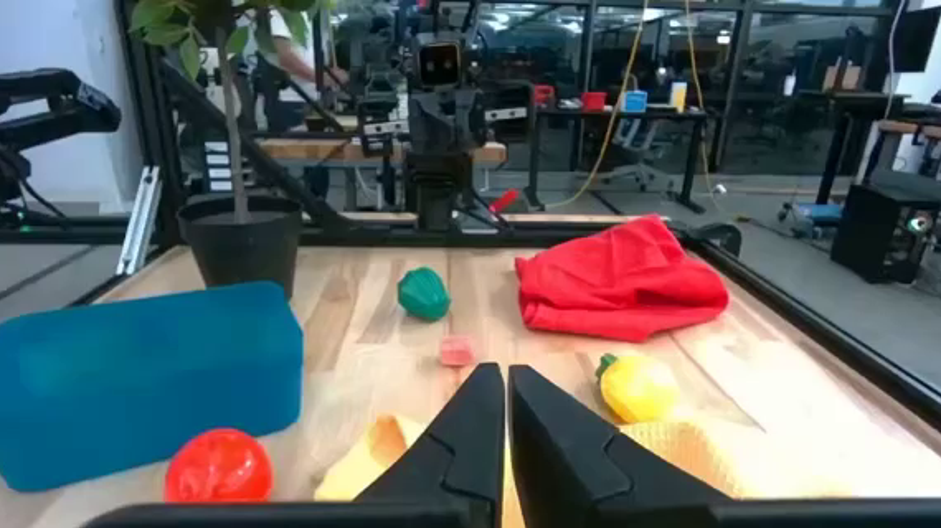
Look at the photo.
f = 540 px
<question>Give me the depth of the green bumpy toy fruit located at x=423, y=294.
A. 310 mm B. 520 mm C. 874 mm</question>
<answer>B</answer>
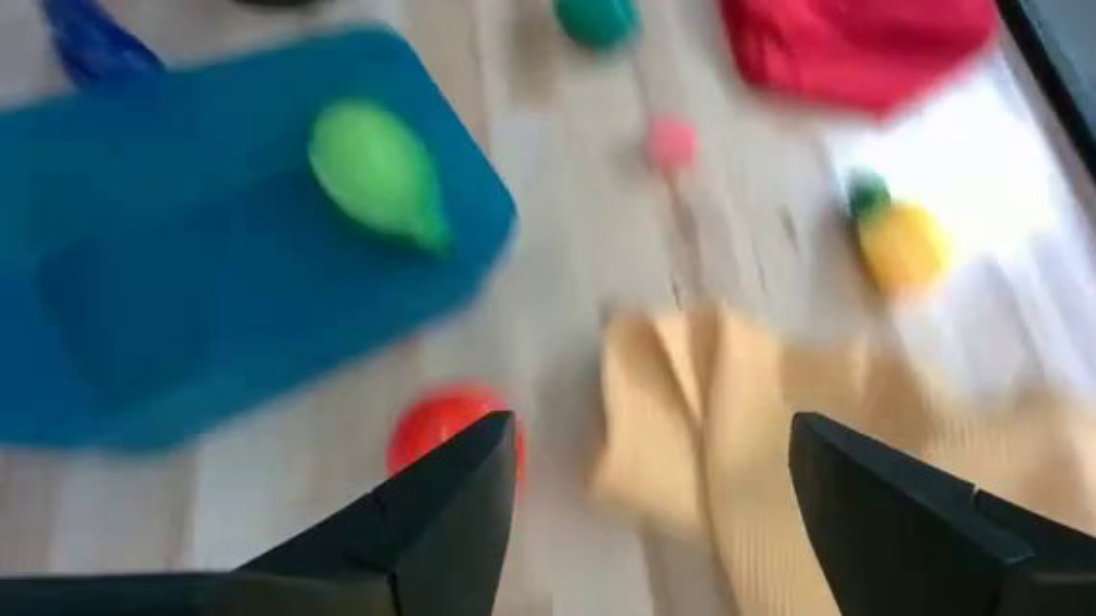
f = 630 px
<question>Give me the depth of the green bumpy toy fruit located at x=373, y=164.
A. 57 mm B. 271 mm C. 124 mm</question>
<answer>B</answer>
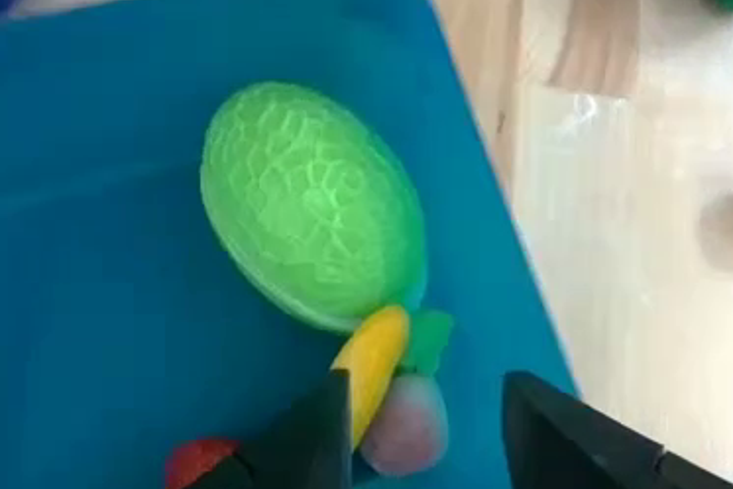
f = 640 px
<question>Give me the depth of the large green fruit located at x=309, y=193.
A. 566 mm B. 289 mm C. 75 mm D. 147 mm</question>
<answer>D</answer>
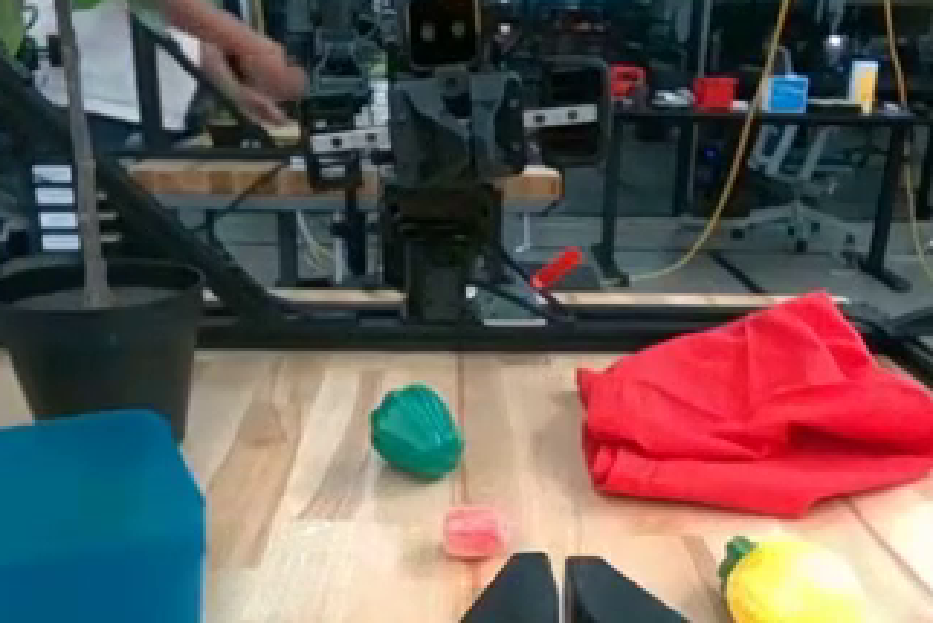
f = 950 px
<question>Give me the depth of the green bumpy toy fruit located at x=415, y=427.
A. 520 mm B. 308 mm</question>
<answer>A</answer>
